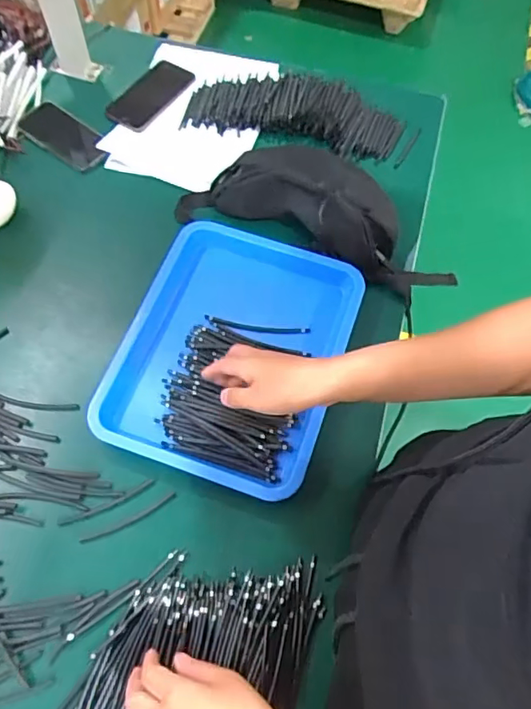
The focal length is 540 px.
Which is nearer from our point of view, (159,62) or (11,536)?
(11,536)

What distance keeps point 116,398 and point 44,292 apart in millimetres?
202

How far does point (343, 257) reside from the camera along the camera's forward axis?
0.741 m

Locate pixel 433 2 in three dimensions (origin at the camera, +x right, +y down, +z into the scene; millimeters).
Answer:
(661, -1380, 2113)

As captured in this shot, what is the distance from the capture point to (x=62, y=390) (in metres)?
0.678

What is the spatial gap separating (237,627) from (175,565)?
0.320ft

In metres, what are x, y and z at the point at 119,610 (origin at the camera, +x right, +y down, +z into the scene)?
(-0.153, 0.268, 0.564)

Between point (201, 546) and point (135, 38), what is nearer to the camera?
point (201, 546)

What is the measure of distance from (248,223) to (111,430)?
338 mm

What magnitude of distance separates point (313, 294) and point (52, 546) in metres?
0.444

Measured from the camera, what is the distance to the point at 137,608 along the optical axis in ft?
1.838

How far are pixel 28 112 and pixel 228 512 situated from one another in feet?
2.288

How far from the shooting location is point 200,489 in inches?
24.47

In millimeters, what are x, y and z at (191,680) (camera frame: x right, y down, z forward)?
(-59, 259, 428)

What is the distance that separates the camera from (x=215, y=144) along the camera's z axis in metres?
0.859

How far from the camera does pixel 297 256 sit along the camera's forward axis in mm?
740

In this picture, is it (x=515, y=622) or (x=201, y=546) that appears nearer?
(x=515, y=622)

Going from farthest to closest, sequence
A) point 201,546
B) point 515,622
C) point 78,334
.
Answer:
point 78,334
point 201,546
point 515,622

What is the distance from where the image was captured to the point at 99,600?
57.0 centimetres

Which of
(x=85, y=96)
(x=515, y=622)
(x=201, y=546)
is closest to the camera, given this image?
(x=515, y=622)

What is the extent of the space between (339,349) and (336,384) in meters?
0.242

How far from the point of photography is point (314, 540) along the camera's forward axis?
60.1 centimetres

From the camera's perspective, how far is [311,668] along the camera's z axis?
0.538 m
